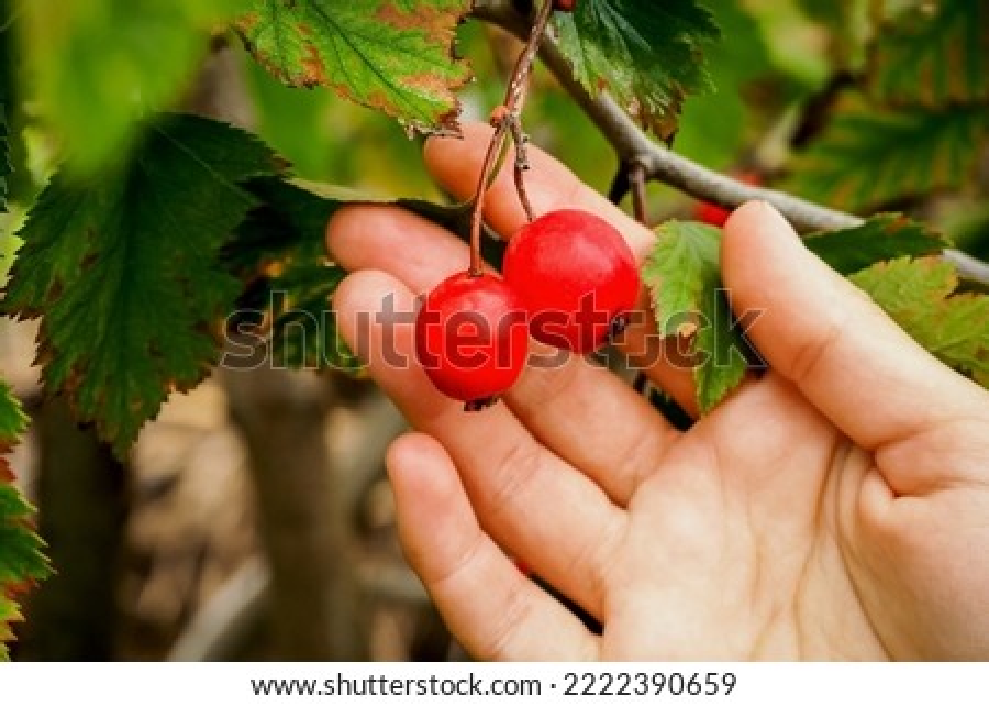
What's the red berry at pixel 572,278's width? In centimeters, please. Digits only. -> 2.0
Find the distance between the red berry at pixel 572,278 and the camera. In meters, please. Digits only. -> 0.247
